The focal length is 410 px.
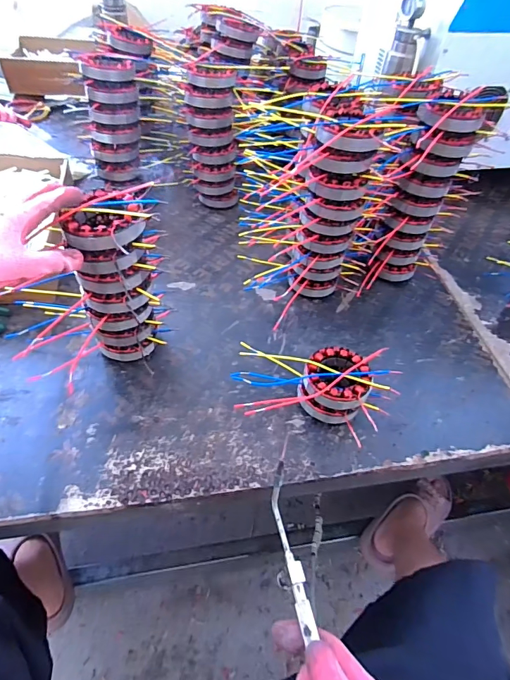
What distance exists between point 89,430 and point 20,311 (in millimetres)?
250

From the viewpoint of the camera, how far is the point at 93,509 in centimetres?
45.8

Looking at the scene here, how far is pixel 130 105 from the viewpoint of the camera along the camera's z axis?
69.2 cm

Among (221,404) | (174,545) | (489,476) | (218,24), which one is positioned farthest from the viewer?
(489,476)

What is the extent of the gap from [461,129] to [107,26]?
0.668 m

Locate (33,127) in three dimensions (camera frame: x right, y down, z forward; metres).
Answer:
(-0.533, -0.514, 0.959)

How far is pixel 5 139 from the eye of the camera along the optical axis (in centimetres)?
75.9

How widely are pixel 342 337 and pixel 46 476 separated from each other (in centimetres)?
44.6

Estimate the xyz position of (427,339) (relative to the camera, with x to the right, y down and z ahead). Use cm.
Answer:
(27.8, -0.3, 65.3)

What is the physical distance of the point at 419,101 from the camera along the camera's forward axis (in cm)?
54.5

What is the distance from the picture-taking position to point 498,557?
0.952 meters

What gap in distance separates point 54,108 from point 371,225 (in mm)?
891

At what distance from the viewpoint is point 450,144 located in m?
0.555

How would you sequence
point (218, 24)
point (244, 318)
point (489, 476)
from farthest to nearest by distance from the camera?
point (489, 476)
point (218, 24)
point (244, 318)

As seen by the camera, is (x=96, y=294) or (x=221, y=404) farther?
(x=221, y=404)

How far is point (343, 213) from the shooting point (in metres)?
0.569

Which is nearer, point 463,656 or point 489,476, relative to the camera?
point 463,656

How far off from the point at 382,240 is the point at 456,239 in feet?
0.917

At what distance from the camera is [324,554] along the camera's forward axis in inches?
36.46

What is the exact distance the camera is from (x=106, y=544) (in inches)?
36.58

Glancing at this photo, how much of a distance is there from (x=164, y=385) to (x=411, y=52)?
755 mm

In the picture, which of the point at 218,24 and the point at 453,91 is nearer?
the point at 453,91

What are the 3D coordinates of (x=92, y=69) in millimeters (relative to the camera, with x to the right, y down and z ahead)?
(-264, -441, 643)
